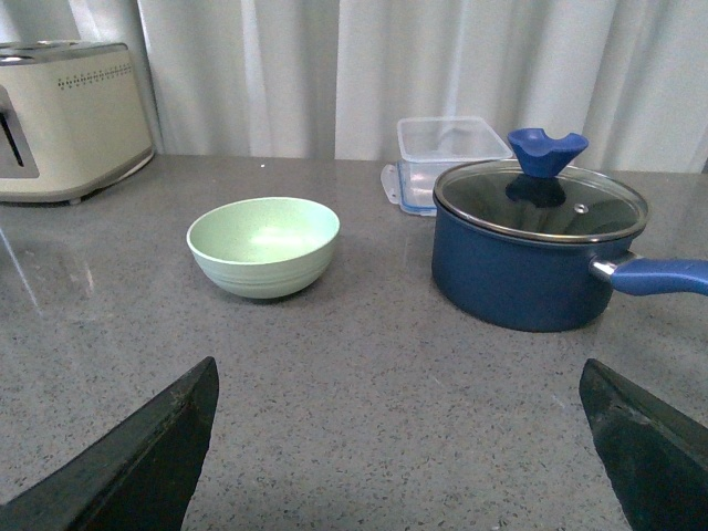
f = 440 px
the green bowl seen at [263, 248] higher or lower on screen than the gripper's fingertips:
higher
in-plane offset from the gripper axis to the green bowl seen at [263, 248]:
left by 10.1 cm, then down by 13.3 cm
